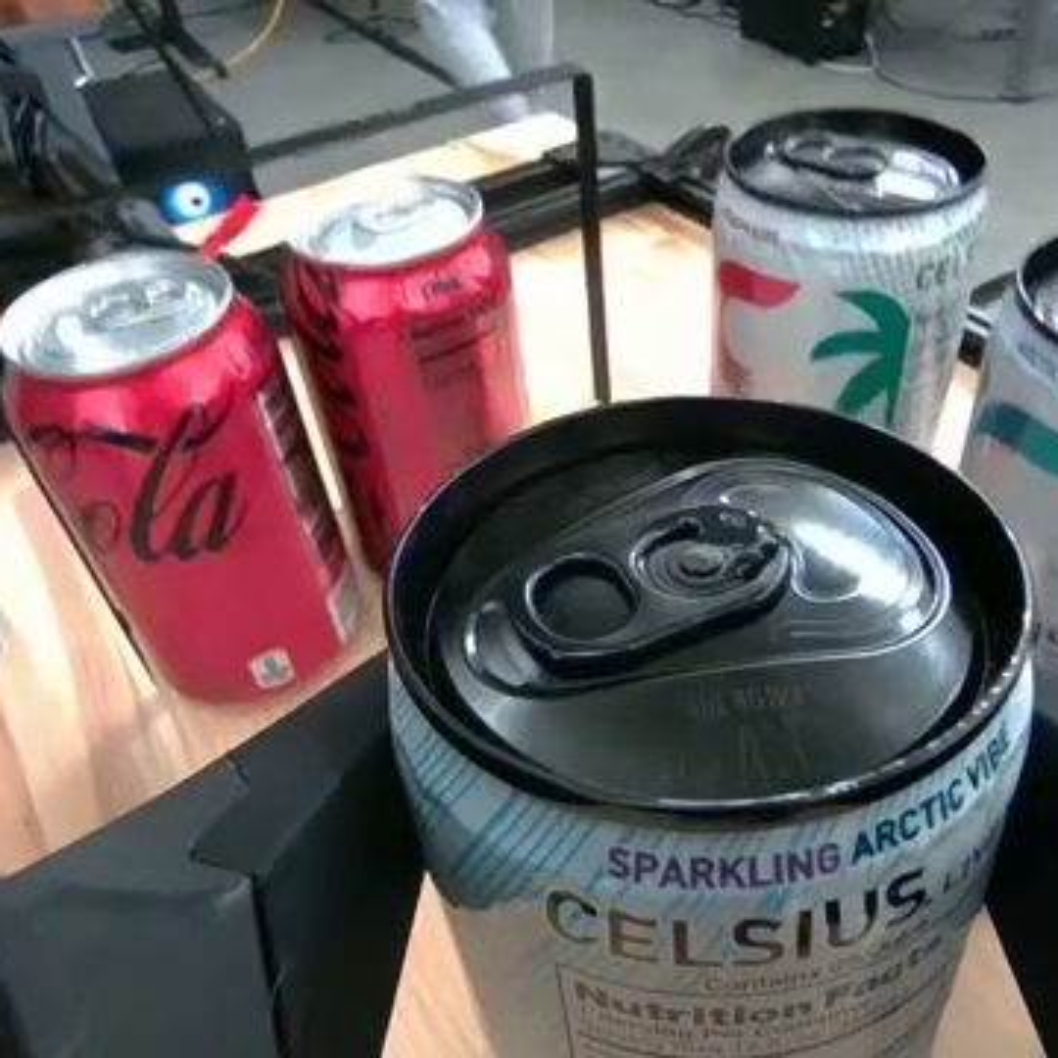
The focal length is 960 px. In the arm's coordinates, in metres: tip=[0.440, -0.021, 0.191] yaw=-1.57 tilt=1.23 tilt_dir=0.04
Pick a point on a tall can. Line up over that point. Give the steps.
Tall can: pixel (706, 592)
Going straight down, the gripper lands at: (714, 683)
Gap right in the image ≈ -0.001 m
Gap up in the image ≈ -0.014 m, after correcting for the viewing angle (in raw pixels, the point is above the landing spot)
Image right, in the arm's axes = (cos(yaw), sin(yaw)) = (cos(-1.57), sin(-1.57)) = (0.001, -1.000)
Image up, in the arm's axes = (-sin(yaw), cos(yaw)) = (1.000, 0.001)
Move = gap right · image right + gap up · image up = -0.001 · (0.001, -1.000) + (-0.014) · (1.000, 0.001) = (-0.014, 0.001) m
New position = tip + move = (0.440, -0.021) + (-0.014, 0.001) = (0.426, -0.020) m
Length of the move = √((-0.014)² + 0.001²) = 0.014 m
Lined up already (within 0.02 m)? 0.014 < 0.02, so yes
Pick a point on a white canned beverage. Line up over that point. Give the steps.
White canned beverage: pixel (850, 189)
Going straight down, the gripper lands at: (714, 683)
Gap right in the image ≈ 0.035 m
Gap up in the image ≈ 0.118 m
Image right, in the arm's axes = (cos(yaw), sin(yaw)) = (cos(-1.57), sin(-1.57)) = (0.001, -1.000)
Image up, in the arm's axes = (-sin(yaw), cos(yaw)) = (1.000, 0.001)
Move = gap right · image right + gap up · image up = 0.035 · (0.001, -1.000) + 0.118 · (1.000, 0.001) = (0.118, -0.035) m
New position = tip + move = (0.440, -0.021) + (0.118, -0.035) = (0.558, -0.056) m
Length of the move = √(0.118² + (-0.035)²) = 0.123 m
Lined up already (within 0.02 m)? 0.123 ≥ 0.02, so no
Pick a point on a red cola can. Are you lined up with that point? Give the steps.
Red cola can: pixel (151, 412)
Going straight down, the gripper lands at: (714, 683)
Gap right in the image ≈ -0.122 m
Gap up in the image ≈ 0.109 m
Image right, in the arm's axes = (cos(yaw), sin(yaw)) = (cos(-1.57), sin(-1.57)) = (0.001, -1.000)
Image up, in the arm's axes = (-sin(yaw), cos(yaw)) = (1.000, 0.001)
Move = gap right · image right + gap up · image up = -0.122 · (0.001, -1.000) + 0.109 · (1.000, 0.001) = (0.109, 0.122) m
New position = tip + move = (0.440, -0.021) + (0.109, 0.122) = (0.549, 0.101) m
Length of the move = √(0.109² + 0.122²) = 0.164 m
Lined up (within 0.02 m)? 0.164 ≥ 0.02, so no
